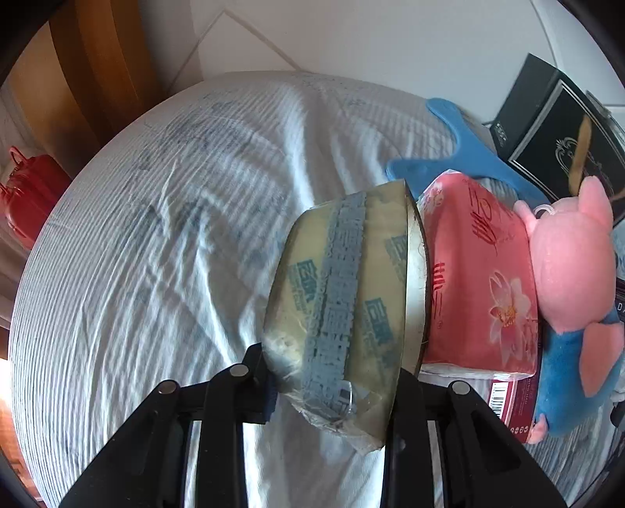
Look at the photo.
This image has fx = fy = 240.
The range from the camera to the spot at (292, 246) is 9.1 cm.
Of the spot at (269, 257) and the spot at (353, 455), the one in front from the camera's view is the spot at (353, 455).
The z-distance from the camera to the spot at (163, 240) is 15.0 cm.
In the real scene, the spot at (315, 169) and the spot at (442, 188) are separated by 10.9 cm, point to point.
